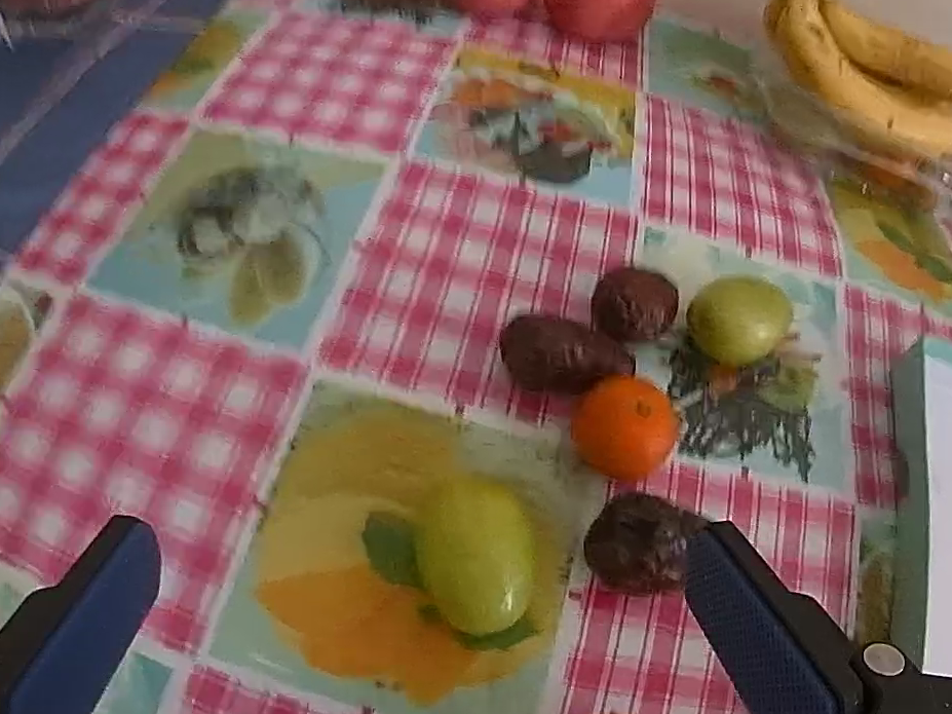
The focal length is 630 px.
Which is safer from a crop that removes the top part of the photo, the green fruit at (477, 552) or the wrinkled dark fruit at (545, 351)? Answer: the green fruit
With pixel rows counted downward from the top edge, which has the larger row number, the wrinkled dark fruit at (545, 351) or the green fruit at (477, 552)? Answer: the green fruit
